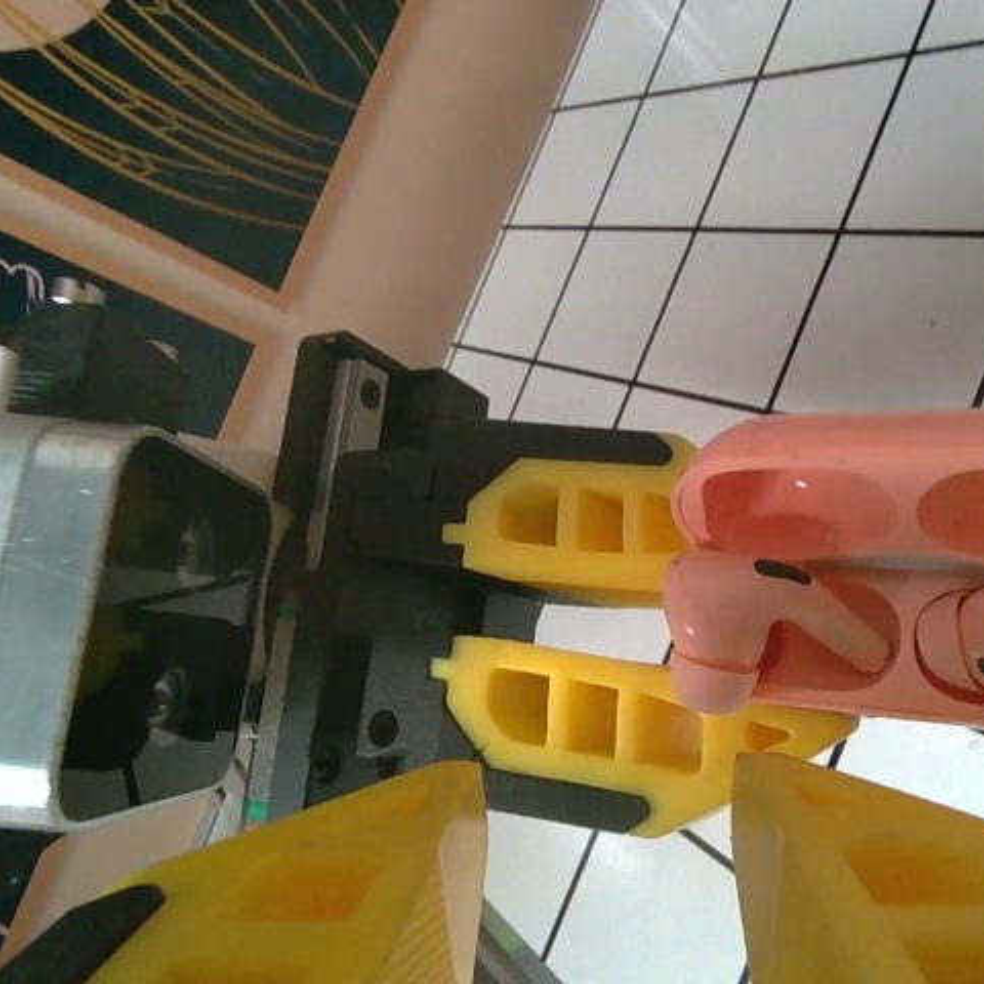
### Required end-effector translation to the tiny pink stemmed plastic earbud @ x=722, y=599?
15 mm right; 14 mm up; 20 mm forward.

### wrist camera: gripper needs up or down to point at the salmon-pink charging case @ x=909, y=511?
Up.

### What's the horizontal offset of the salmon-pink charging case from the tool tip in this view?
37 mm right.

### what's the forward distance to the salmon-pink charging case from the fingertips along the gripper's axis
20 mm.

